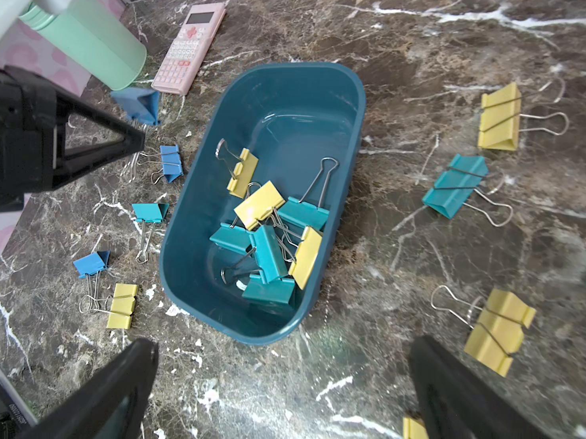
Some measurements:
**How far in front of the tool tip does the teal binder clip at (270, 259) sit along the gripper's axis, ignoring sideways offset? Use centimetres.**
15.0 cm along the approach axis.

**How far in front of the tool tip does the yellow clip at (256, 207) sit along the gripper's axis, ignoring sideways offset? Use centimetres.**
19.7 cm along the approach axis.

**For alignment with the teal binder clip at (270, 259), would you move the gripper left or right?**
Left, I think.

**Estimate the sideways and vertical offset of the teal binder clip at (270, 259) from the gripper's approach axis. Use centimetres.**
You'd move 1.0 cm left and 7.7 cm down.

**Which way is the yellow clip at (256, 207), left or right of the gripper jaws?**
From what I can see, left.

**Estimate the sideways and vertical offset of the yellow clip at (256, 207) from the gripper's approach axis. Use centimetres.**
The gripper should go 2.6 cm left and 4.8 cm down.

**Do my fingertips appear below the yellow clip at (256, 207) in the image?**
Yes.

